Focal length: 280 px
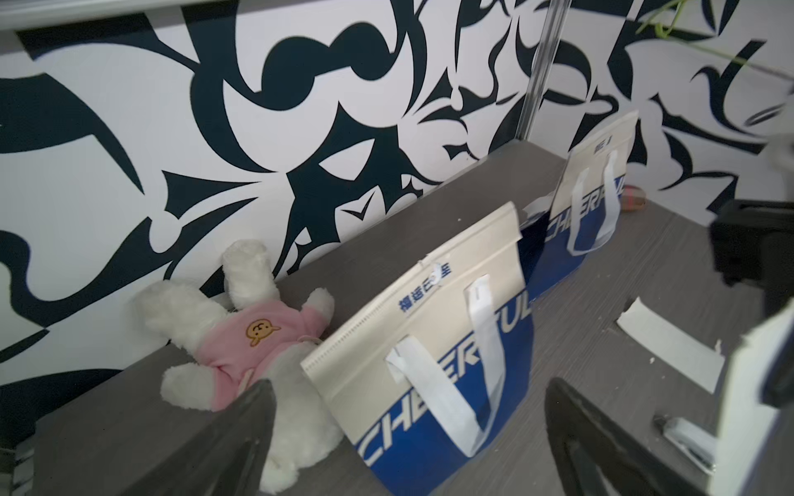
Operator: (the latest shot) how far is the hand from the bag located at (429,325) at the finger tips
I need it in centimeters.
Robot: 12.6
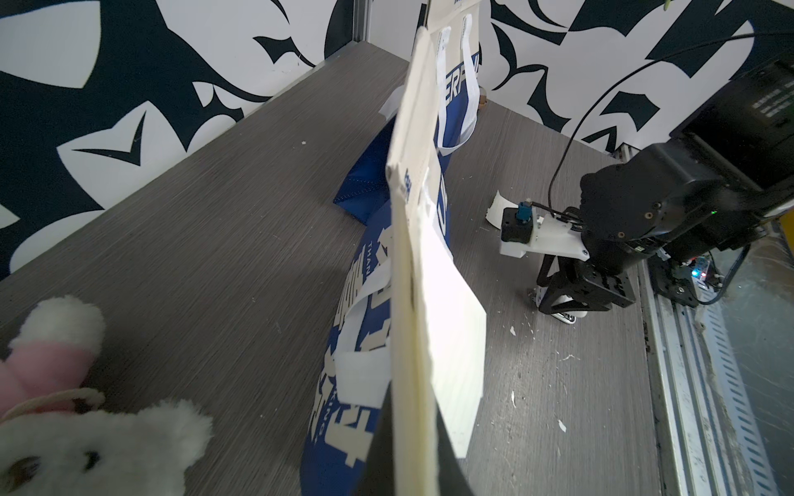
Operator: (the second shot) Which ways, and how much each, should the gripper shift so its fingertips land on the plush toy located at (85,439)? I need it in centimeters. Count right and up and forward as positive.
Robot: -20.2, -9.8, 4.1
